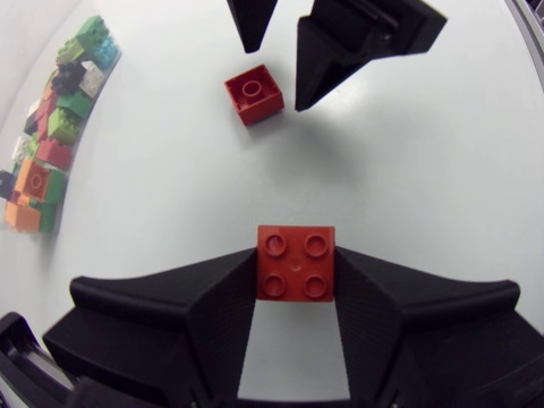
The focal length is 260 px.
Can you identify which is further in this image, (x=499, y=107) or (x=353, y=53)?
(x=499, y=107)

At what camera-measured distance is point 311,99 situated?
137 millimetres

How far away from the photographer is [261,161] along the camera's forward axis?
0.566 ft

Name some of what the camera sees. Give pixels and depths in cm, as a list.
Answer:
- four-stud red brick (296, 261): 10.1 cm

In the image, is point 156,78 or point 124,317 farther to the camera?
point 156,78

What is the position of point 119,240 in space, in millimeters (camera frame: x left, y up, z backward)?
(123, -31, -179)

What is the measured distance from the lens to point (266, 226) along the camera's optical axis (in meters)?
0.104

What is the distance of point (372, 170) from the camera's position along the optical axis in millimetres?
159

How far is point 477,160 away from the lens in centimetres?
14.5

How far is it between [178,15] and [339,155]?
0.257 metres

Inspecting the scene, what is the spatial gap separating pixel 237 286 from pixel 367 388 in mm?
49

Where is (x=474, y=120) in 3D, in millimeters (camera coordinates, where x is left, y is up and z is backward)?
(-162, 65, -151)

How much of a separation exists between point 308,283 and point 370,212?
3.03 inches

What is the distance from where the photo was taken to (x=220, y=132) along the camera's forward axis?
0.599ft

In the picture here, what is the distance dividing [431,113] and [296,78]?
11.1 cm

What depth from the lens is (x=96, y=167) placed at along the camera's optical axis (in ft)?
0.654

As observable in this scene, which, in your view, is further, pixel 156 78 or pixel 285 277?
pixel 156 78

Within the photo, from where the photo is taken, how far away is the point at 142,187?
0.185 metres
